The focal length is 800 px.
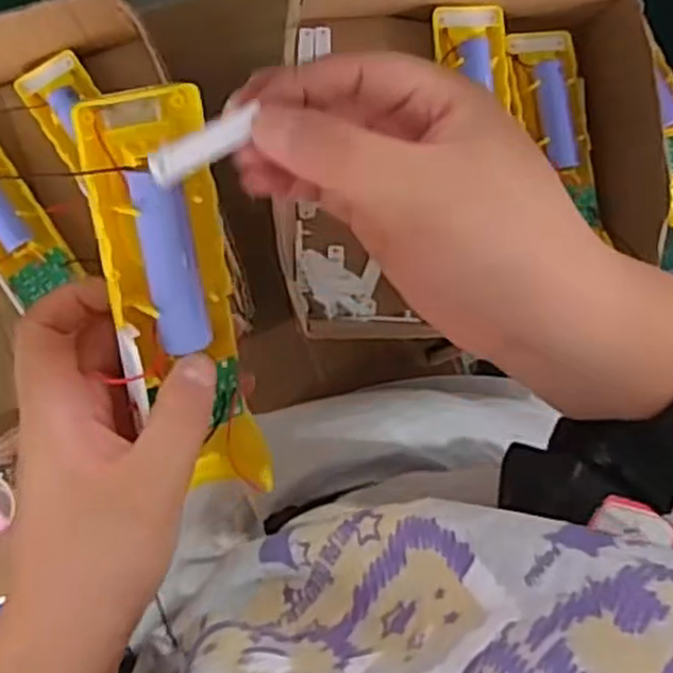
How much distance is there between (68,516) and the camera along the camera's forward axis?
0.26 m

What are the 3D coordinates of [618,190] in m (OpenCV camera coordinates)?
(0.167, -0.090, 0.468)

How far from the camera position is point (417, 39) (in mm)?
473

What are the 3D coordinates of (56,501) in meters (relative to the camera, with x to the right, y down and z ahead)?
(-0.088, 0.049, 0.260)

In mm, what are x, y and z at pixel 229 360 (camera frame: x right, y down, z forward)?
(-40, 6, 295)

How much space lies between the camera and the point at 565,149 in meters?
0.46

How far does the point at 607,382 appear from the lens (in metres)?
0.25

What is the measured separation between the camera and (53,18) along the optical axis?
44.9 cm

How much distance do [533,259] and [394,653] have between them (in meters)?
0.12

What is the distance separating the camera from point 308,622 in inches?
11.18

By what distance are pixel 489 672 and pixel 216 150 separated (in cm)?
15.5

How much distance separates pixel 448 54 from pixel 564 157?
0.303 ft

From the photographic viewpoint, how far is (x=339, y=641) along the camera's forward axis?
0.27 meters

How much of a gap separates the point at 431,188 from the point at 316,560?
13.7cm

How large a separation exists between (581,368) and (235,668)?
131 mm

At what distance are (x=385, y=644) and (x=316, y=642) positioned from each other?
0.082ft

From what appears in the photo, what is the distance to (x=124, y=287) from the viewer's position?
0.27 meters

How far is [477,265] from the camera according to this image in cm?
22.9
